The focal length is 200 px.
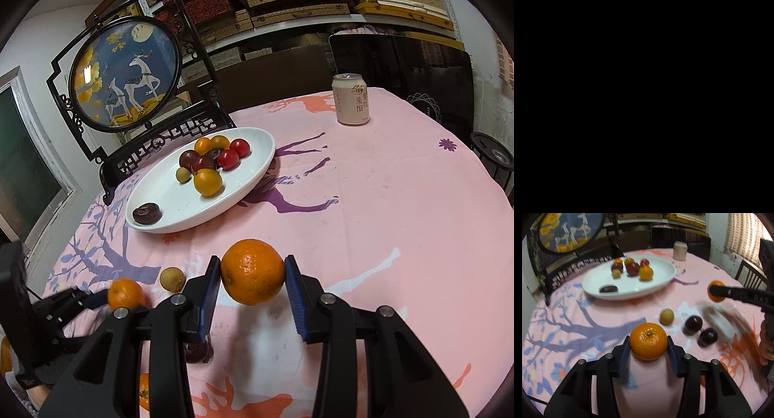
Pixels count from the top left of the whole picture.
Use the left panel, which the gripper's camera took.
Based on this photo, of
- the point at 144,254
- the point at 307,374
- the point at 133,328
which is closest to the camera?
the point at 133,328

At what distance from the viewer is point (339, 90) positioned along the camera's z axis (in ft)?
0.91

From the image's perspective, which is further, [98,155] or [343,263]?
[98,155]

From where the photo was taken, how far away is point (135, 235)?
27.1 centimetres

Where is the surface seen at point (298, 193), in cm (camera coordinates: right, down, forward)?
(4.7, -1.8, 22.8)

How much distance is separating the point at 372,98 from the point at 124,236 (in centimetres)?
61.1

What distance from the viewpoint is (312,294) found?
0.08 meters

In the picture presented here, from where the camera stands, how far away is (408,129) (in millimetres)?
248

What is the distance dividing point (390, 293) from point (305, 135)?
282mm

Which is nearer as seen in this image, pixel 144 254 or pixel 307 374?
pixel 307 374

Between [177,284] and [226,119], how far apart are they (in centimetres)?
37.6

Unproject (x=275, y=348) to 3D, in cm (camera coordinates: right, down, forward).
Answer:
(1.3, 10.2, 12.1)

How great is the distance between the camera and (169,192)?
1.042ft

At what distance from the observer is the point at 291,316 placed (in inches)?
5.35

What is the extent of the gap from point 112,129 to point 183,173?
281 mm

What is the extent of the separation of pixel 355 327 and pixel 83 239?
21.19 inches

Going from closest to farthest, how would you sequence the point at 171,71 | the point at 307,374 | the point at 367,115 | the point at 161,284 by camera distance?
the point at 307,374 < the point at 161,284 < the point at 367,115 < the point at 171,71

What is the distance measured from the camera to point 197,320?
6.6 centimetres

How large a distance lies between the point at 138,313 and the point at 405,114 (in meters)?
0.47

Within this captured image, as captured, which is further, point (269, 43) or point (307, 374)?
point (269, 43)

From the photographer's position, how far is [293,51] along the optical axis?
80.0 centimetres

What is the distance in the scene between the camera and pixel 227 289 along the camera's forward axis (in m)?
0.11

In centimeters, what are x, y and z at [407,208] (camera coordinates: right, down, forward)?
(15.0, 0.0, 16.0)
